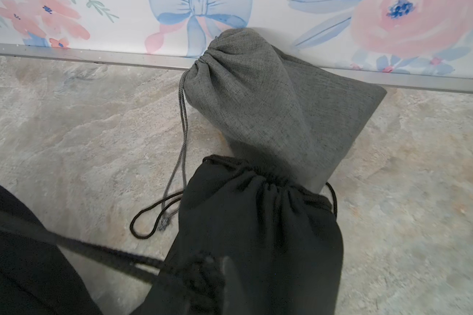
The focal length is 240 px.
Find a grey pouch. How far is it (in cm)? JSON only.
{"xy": [275, 102], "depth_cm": 23.7}
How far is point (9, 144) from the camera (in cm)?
33.2
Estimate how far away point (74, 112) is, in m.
0.352
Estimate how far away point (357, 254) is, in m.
0.261
